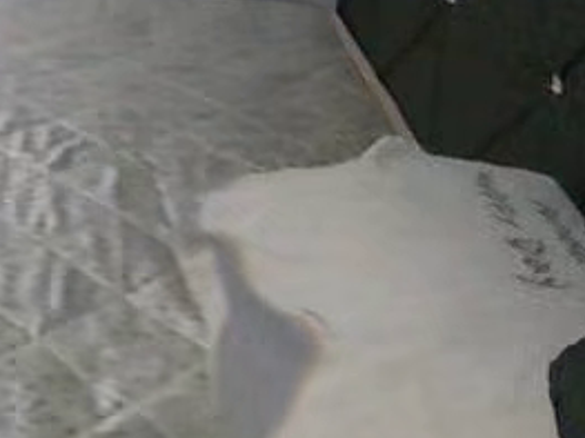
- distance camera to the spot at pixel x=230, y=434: 58 centimetres.
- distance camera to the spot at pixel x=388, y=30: 125 centimetres.
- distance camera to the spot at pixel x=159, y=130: 103 centimetres.
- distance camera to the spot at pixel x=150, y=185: 92 centimetres.
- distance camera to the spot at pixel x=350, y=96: 120 centimetres.
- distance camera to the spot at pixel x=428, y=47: 111 centimetres.
